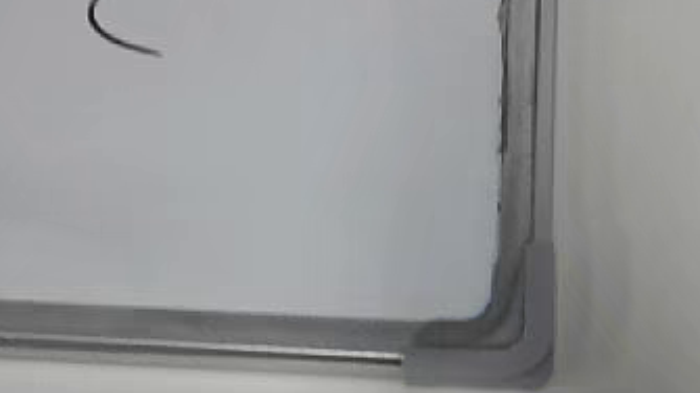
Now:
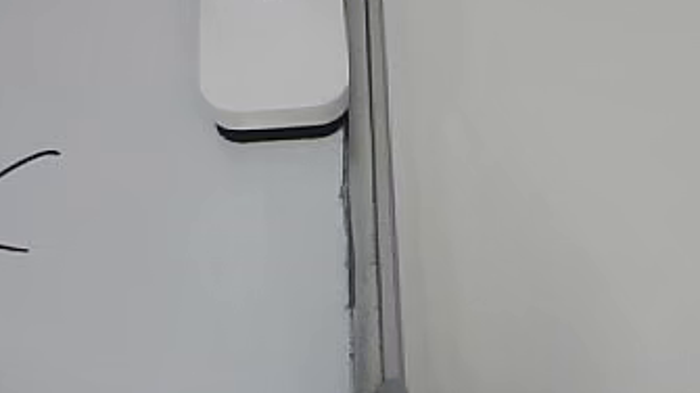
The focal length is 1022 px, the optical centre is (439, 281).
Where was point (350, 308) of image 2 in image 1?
[500, 152]
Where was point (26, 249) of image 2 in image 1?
[160, 53]
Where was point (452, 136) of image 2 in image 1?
out of view
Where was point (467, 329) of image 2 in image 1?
[624, 184]
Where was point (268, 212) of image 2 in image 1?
[417, 30]
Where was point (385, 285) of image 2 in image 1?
[540, 129]
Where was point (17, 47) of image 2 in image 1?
out of view
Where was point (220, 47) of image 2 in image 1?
out of view
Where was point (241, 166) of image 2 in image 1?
out of view
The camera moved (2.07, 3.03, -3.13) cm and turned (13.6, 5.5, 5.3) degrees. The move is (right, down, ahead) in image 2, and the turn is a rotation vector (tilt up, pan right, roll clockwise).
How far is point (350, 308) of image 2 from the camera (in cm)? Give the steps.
Match in image 1: (500, 152)
Lens distortion: small
Without the rotation = (500, 152) rotated by (-13.6, -5.5, -5.3) degrees = (401, 395)
Disparity in y = 395 − 308 = 87 px
Pixels from centre = 395 − 281 = 114 px
Depth = (focal length × move down − pixels from centre × move ahead) ÷ disparity = (1022 × 3.03 − 114 × (-3.13)) ÷ 87 = (3096.66 − (-356.82)) ÷ 87 = 3453.48 ÷ 87 = 39.7 cm
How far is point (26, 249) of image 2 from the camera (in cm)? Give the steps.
Match in image 1: (160, 53)
Lens distortion: small
Without the rotation = (160, 53) rotated by (-13.6, -5.5, -5.3) degrees = (49, 327)
Disparity in y = 327 − 249 = 78 px
Pixels from centre = 327 − 281 = 46 px
Depth = (focal length × move down − pixels from centre × move ahead) ÷ disparity = (1022 × 3.03 − 46 × (-3.13)) ÷ 78 = (3096.66 − (-143.98)) ÷ 78 = 3240.64 ÷ 78 = 41.5 cm
